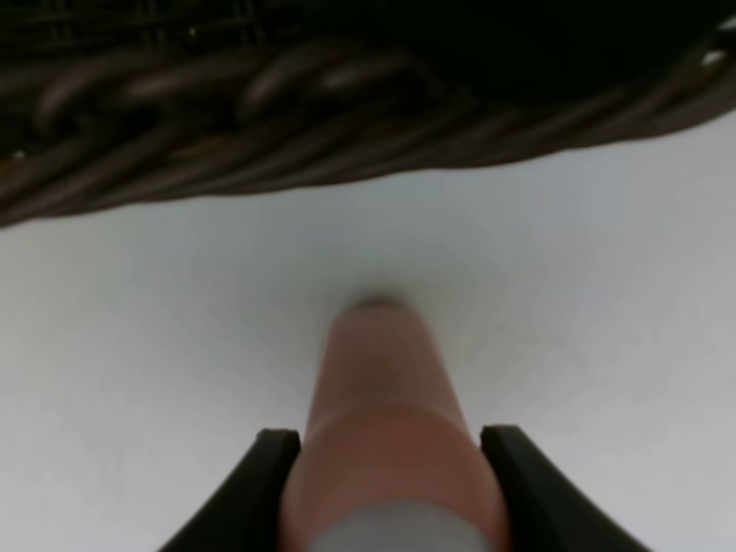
Prompt: depth of the bottle at (385, 426)
[m] Leave out the unit.
Response: 0.10

Prompt: Note to self: check how much farther the spot at (174, 473) is from the camera than the spot at (390, 475). [m] Leave out the unit.
Response: 0.09

Prompt: How far back from the lens is the spot at (150, 460)? [m] Leave out the unit.
Response: 0.18

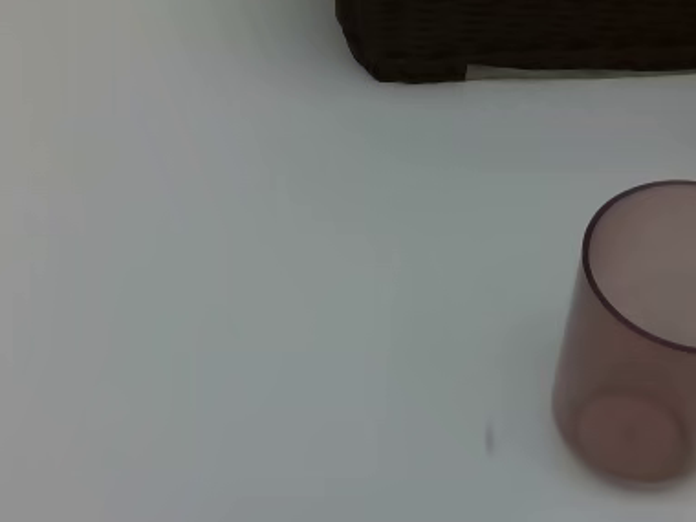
Prompt: depth of the spot at (231, 391)
[m] Leave out the unit.
Response: 0.43

Prompt: Note to self: check how much farther the spot at (270, 43) is from the camera than the spot at (173, 328). [m] Leave out the unit.
Response: 0.11

Prompt: How far back from the lens is the spot at (555, 259)? [m] Leave out the unit.
Response: 0.47

